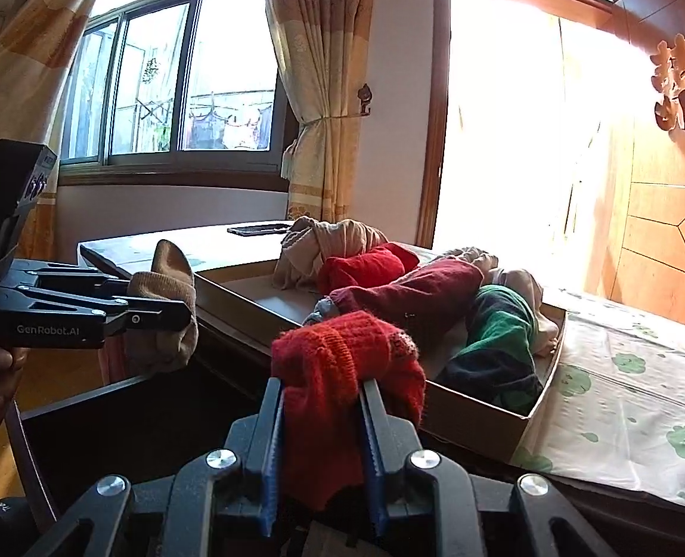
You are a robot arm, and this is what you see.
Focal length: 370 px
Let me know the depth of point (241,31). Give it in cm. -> Roughly 132.6 centimetres
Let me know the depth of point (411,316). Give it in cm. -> Roughly 23.3 centimetres
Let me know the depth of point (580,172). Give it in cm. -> Roughly 223.4 centimetres
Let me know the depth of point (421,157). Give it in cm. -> Roughly 125.5 centimetres
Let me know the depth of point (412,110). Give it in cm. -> Roughly 121.2 centimetres
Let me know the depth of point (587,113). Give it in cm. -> Roughly 208.4 centimetres
